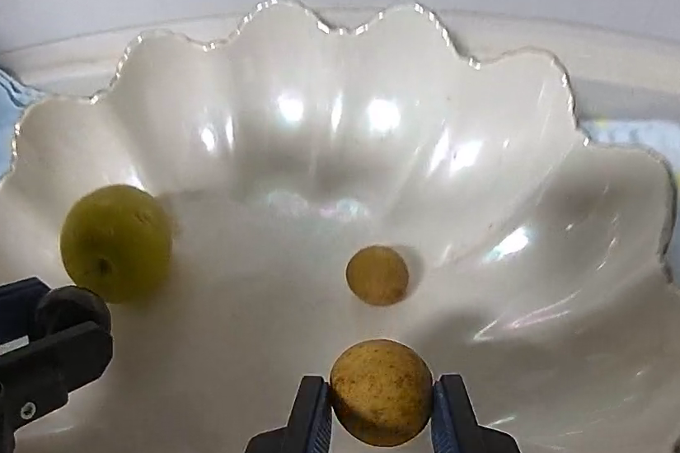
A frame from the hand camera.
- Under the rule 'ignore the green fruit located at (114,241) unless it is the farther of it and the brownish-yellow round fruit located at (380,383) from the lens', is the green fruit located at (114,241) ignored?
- No.
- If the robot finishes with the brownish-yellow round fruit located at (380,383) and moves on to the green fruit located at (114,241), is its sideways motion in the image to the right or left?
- Left.
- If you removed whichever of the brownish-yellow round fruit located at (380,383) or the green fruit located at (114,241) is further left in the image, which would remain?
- The brownish-yellow round fruit.
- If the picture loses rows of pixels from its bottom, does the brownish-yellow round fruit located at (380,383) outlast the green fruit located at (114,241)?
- No.
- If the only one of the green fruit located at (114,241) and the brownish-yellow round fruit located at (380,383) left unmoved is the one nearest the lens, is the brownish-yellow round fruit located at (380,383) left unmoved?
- Yes.
